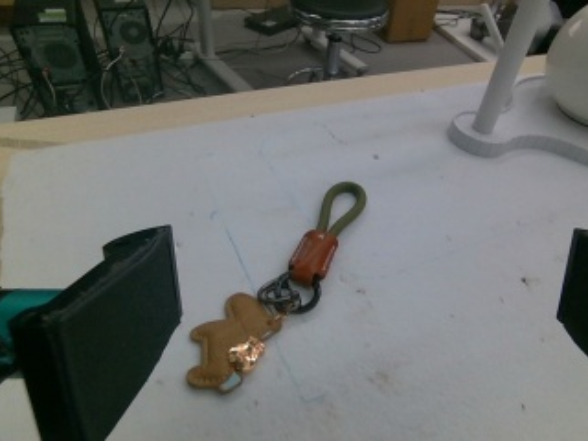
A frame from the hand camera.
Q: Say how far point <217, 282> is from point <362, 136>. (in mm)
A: 200
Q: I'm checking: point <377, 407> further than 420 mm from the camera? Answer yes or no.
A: No.
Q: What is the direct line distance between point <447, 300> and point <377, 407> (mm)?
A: 82
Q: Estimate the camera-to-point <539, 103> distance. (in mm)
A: 408
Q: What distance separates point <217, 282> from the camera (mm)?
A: 240
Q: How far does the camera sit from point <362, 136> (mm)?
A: 364
